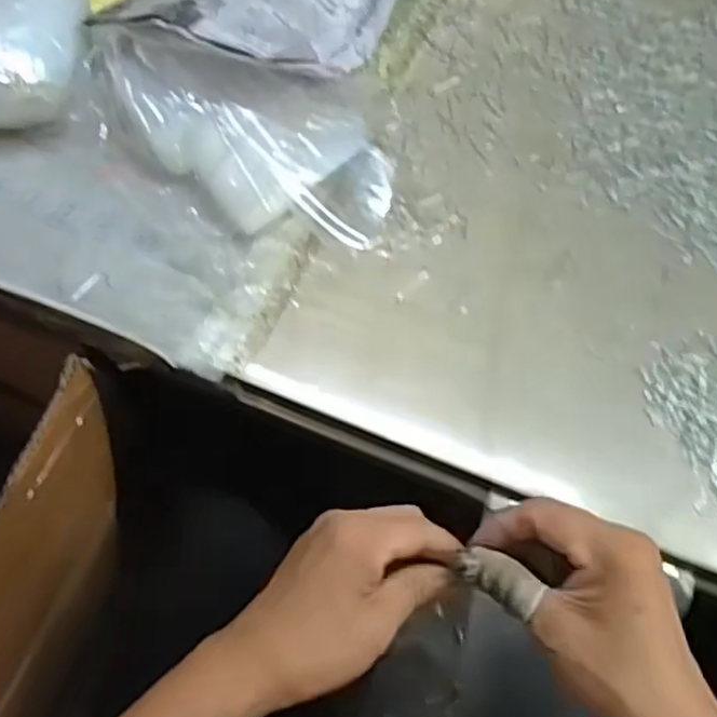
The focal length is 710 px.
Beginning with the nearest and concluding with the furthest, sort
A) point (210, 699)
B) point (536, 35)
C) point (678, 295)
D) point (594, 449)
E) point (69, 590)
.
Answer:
point (210, 699)
point (594, 449)
point (678, 295)
point (69, 590)
point (536, 35)

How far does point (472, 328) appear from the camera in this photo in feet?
1.574

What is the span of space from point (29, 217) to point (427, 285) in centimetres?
28.8

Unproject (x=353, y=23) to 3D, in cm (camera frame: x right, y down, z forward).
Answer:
(-0.4, -28.7, 59.9)

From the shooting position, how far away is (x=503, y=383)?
466mm

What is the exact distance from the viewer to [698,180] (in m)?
0.541

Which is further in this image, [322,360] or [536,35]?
[536,35]

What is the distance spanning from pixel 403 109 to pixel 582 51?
166 mm

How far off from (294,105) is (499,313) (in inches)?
8.79

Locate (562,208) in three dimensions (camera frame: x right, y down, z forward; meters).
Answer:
(0.148, -0.109, 0.523)

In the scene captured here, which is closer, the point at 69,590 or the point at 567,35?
the point at 69,590

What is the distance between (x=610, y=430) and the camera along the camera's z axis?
0.448 m

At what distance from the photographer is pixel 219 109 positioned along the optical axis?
51.4cm

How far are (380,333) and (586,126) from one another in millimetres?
248

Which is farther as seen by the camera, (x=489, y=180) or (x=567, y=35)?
(x=567, y=35)

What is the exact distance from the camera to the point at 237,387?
45.5 centimetres

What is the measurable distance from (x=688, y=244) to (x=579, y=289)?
0.093 metres

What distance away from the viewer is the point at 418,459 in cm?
45.1

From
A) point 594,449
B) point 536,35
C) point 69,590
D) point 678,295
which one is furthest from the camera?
point 536,35

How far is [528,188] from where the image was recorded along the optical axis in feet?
1.744

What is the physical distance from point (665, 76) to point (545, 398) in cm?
31.7

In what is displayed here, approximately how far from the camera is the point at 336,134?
533 millimetres

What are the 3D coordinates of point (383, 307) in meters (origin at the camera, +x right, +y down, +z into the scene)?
(0.017, -0.035, 0.484)
